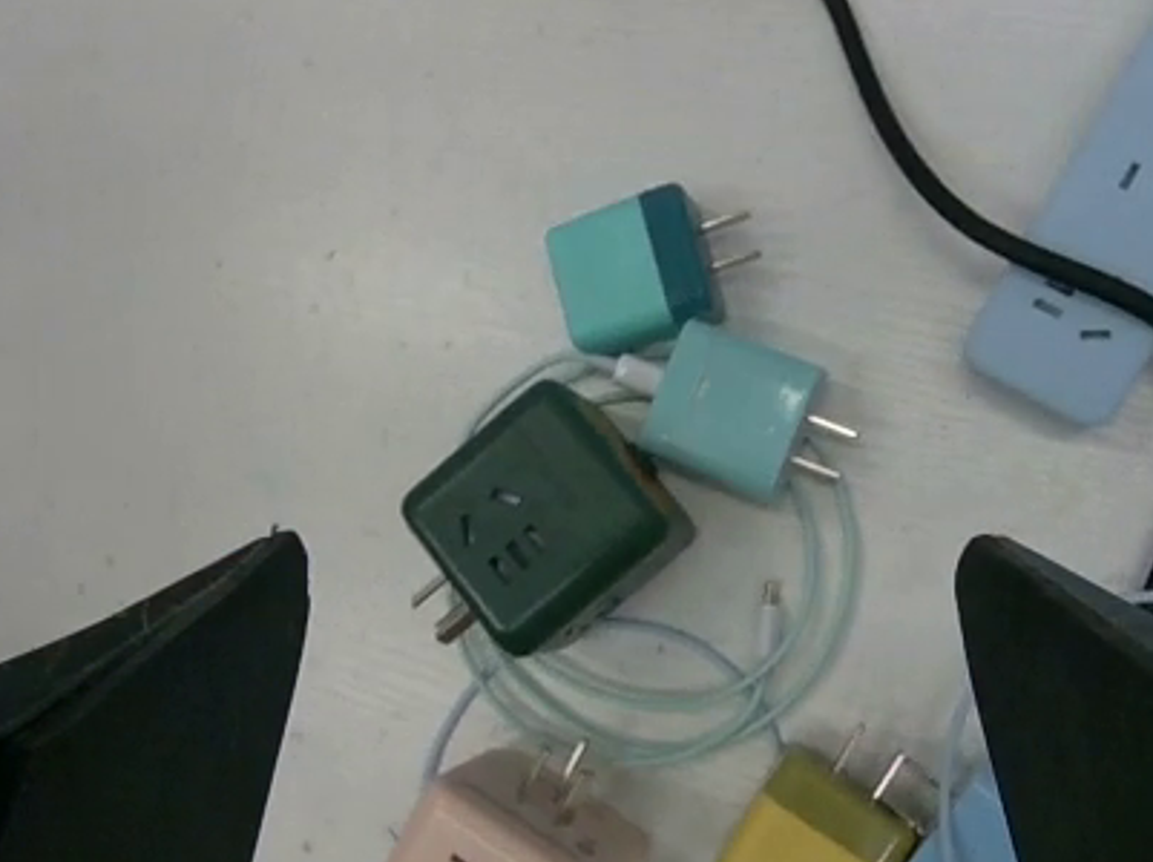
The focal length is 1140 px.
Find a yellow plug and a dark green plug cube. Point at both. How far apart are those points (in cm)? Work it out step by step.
Yellow plug: pixel (820, 849), depth ≈ 30.2 cm
Dark green plug cube: pixel (544, 518), depth ≈ 29.9 cm
Difference across the image ≈ 11.5 cm
Depth difference = 30.2 − 29.9 = 0.3 cm
Total distance = √(difference across the image² + depth difference²) = √(11.5² + 0.3²) = 11.5 cm
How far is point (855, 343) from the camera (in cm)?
34.2
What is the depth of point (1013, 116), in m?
0.34
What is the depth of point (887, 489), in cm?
33.6
